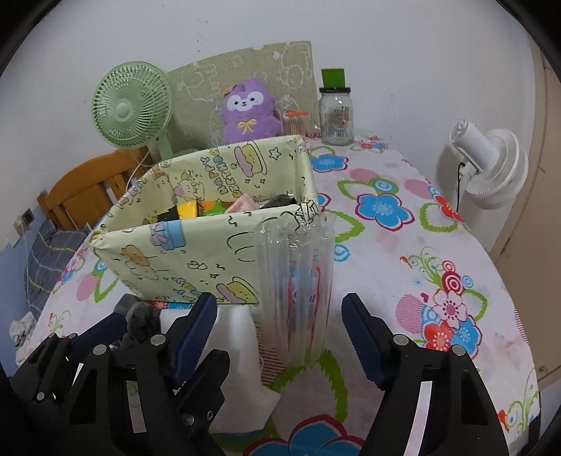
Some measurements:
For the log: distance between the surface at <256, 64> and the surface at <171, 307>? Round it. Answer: 23 inches
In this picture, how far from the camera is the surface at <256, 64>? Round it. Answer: 17 inches
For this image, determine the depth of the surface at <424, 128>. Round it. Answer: 20 inches
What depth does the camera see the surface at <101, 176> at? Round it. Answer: 24 inches
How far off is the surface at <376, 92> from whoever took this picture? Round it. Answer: 18 inches
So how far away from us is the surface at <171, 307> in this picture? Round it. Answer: 8 inches
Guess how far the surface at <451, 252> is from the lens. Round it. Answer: 7 inches
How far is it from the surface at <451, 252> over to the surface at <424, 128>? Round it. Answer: 22 inches
